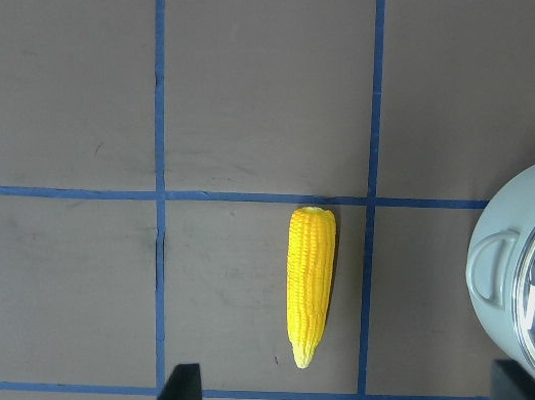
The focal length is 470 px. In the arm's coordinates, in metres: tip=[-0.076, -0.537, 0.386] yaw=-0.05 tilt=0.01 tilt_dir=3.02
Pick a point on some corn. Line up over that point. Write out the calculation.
Corn: at (313, 229)
Going straight down, the gripper lands at: (319, 223)
Error right in the picture ≈ -0.007 m
Error up in the picture ≈ -0.006 m
Picture right, in the arm's axes = (cos(yaw), sin(yaw)) = (cos(-0.05), sin(-0.05)) = (0.999, -0.050)
Picture up, in the arm's axes = (-sin(yaw), cos(yaw)) = (0.050, 0.999)
Move = error right · picture right + error up · picture up = -0.007 · (0.999, -0.050) + (-0.006) · (0.050, 0.999) = (-0.007, -0.006) m
Goal = tip + move = (-0.076, -0.537) + (-0.007, -0.006) = (-0.083, -0.543) m
Distance to move = √((-0.007)² + (-0.006)²) = 0.009 m
Lined up to begin with (within 0.02 m)? 0.009 < 0.02, so yes
